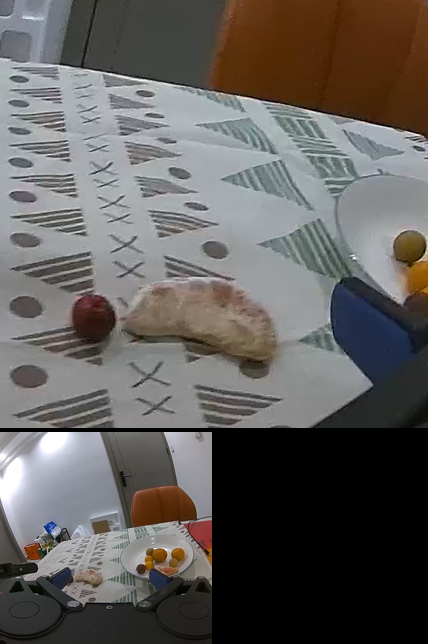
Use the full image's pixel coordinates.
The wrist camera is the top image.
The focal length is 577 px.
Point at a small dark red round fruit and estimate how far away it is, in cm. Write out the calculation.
Location: (94, 316)
Edges: (69, 318), (117, 318)
Size in the image = 117 - 69 = 48 px
Actual size ≈ 2.5 cm
Depth = focal length · actual size / size in the image = 577 · 2.5 / 48 = 30.1 cm
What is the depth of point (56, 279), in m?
0.33
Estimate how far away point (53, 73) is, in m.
0.57
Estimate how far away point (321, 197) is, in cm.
47.8
